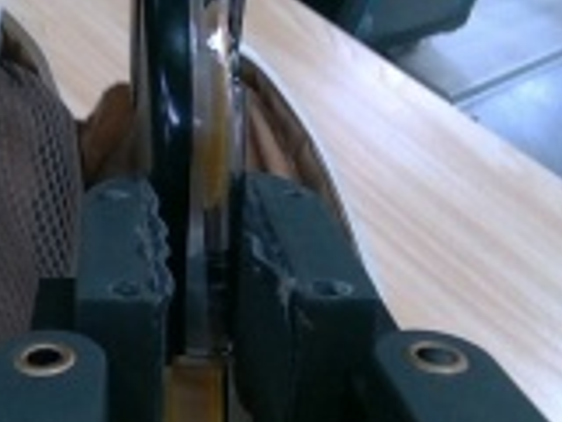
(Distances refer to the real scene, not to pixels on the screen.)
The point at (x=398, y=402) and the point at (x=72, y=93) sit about 33.5 cm from each other.
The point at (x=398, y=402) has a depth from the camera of 6.9 cm.
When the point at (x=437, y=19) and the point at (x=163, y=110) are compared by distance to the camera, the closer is the point at (x=163, y=110).
